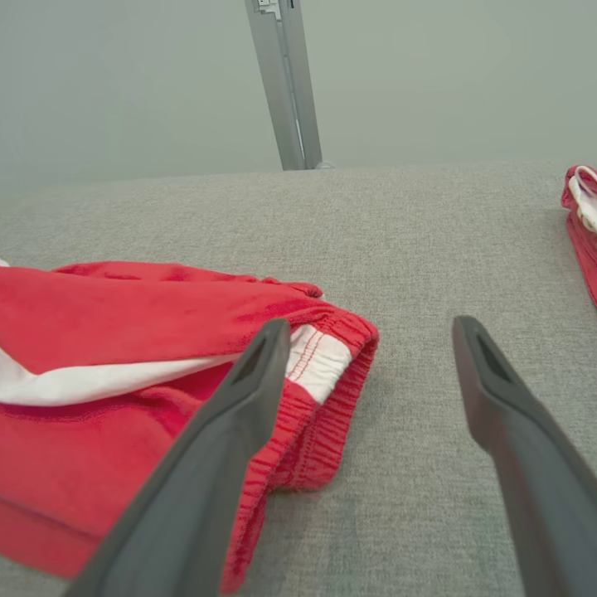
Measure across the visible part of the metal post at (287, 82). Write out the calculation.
Actual span ≈ 7.2 cm
Edge pixels: (263, 86), (311, 80)
Span in pixels = √((311 − 263)² + (86 − 80)²) = 48 px
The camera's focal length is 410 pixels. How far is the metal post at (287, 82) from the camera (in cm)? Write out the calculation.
Distance from the camera = focal length × actual span / span in pixels = 410 × 7.2 / 48 = 61.5 cm
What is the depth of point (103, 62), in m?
0.58
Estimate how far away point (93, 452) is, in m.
0.15
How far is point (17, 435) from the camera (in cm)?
15.2
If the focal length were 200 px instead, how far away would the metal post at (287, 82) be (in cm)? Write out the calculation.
Distance from the camera = focal length × actual span / span in pixels = 200 × 7.2 / 48 = 30.0 cm
